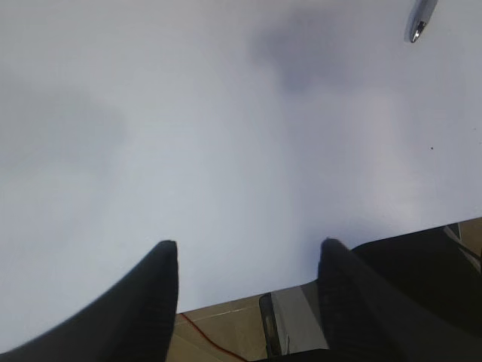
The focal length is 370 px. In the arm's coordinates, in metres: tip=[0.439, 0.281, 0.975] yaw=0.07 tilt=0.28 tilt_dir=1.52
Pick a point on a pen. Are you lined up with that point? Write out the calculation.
Pen: at (424, 20)
Where the gripper would land: (236, 183)
Gap right in the picture ≈ 0.151 m
Gap up in the picture ≈ 0.136 m
Picture right, in the arm's axes = (cos(yaw), sin(yaw)) = (cos(0.07), sin(0.07)) = (0.998, 0.070)
Picture up, in the arm's axes = (-sin(yaw), cos(yaw)) = (-0.070, 0.998)
Move = gap right × picture right + gap up × picture up = 0.151 × (0.998, 0.070) + 0.136 × (-0.070, 0.998) = (0.141, 0.146) m
New position = tip + move = (0.439, 0.281) + (0.141, 0.146) = (0.580, 0.427) m
Length of the move = √(0.141² + 0.146²) = 0.203 m
Lined up (within 0.02 m)? 0.203 ≥ 0.02, so no
